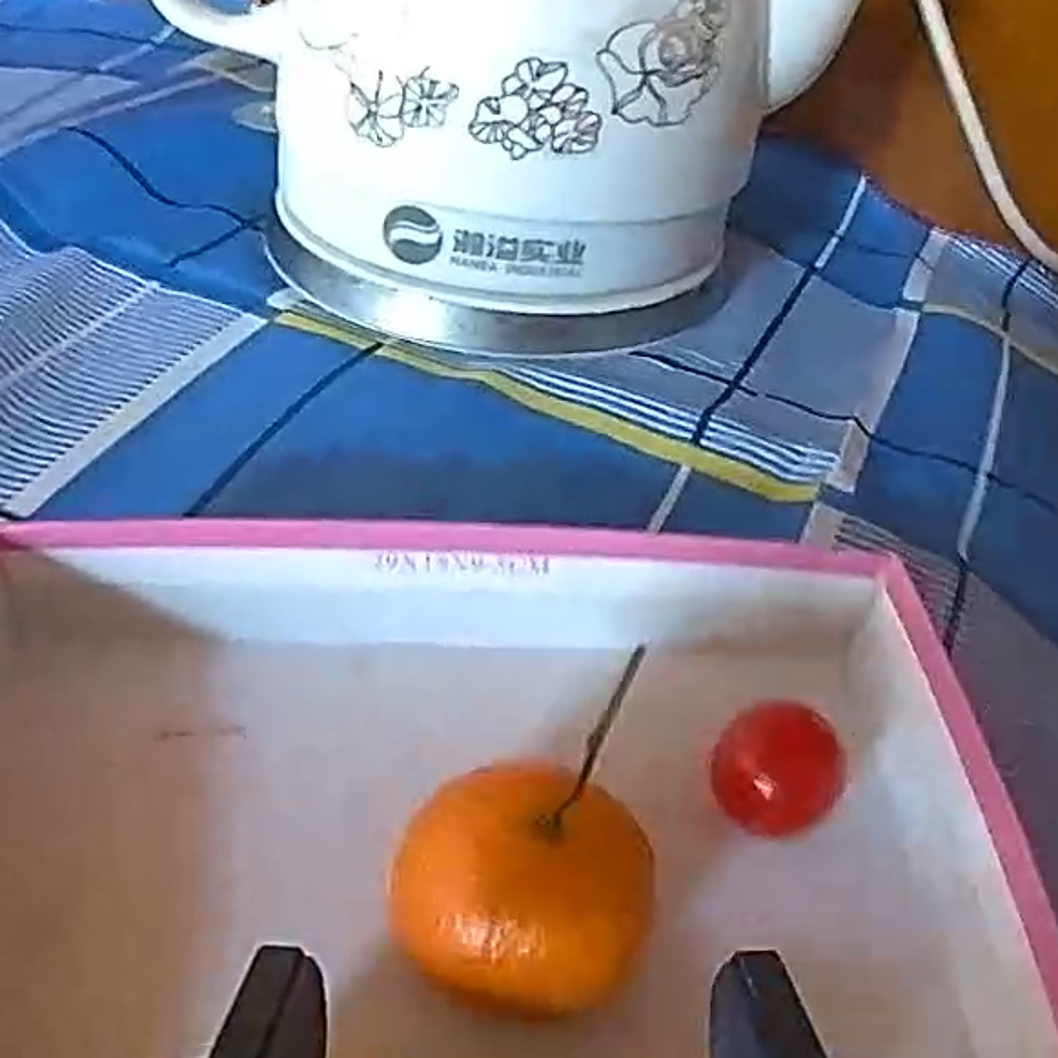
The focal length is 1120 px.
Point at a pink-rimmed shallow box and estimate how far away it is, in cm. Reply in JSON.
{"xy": [172, 749], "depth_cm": 20.2}
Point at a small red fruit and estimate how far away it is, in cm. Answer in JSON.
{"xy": [778, 758], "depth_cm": 19.5}
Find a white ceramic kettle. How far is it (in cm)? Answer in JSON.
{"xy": [536, 26], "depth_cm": 24.5}
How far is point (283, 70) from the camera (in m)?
0.289
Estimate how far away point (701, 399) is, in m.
0.303
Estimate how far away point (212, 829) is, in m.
0.193
